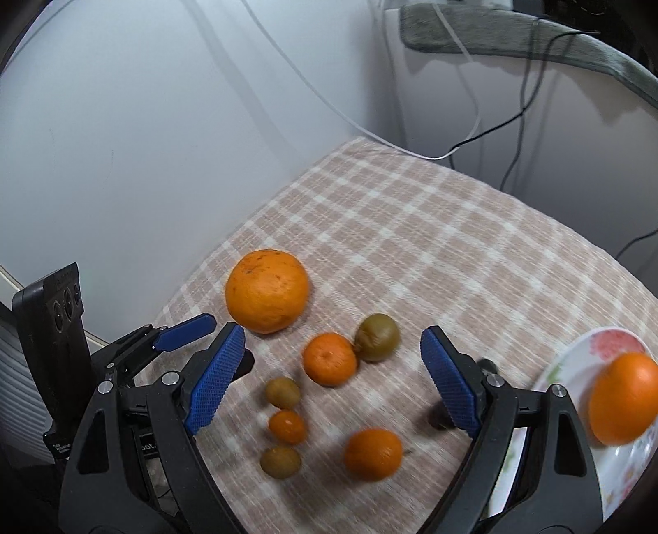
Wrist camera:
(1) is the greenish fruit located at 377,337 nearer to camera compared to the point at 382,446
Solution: No
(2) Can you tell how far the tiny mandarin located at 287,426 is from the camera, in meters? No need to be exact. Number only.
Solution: 0.14
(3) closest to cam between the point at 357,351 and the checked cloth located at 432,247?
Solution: point at 357,351
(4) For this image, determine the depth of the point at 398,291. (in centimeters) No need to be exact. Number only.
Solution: 20
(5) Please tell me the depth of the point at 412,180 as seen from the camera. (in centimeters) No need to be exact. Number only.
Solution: 27
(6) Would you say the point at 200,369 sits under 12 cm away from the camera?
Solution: Yes
